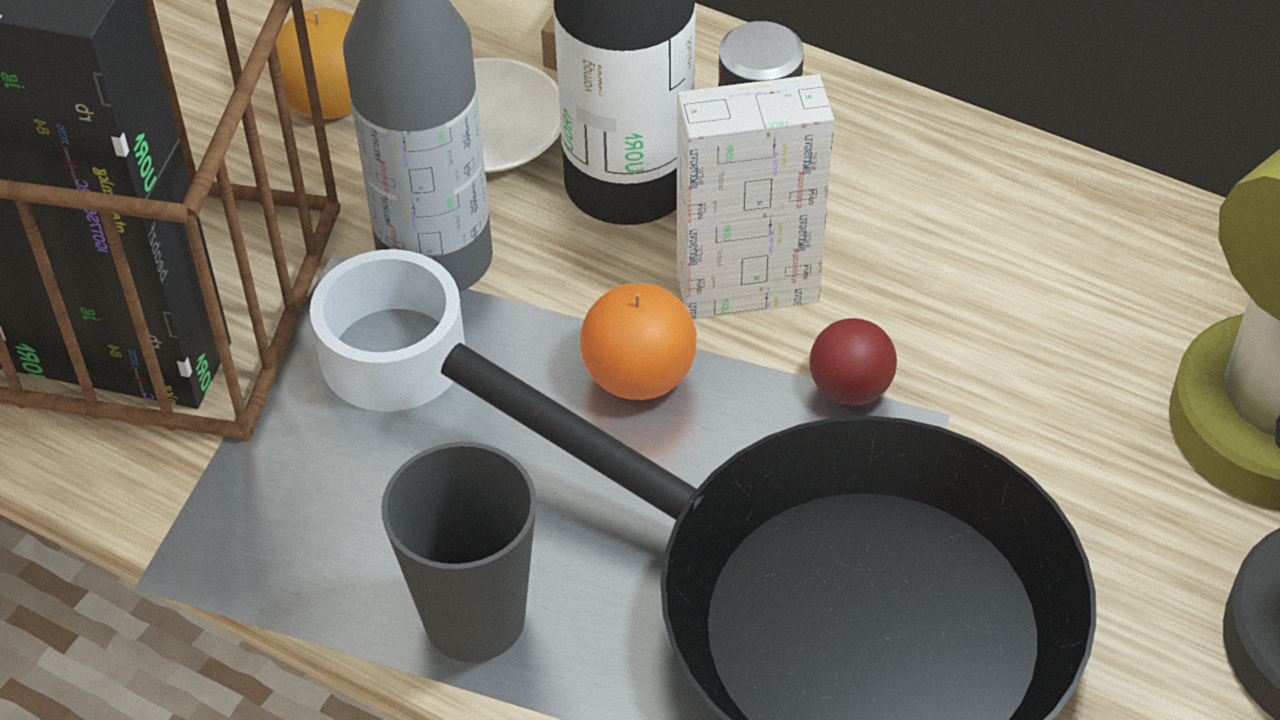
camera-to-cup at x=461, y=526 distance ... 1.18 meters
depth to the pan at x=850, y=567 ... 1.22 meters
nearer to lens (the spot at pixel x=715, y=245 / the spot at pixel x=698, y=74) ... the spot at pixel x=715, y=245
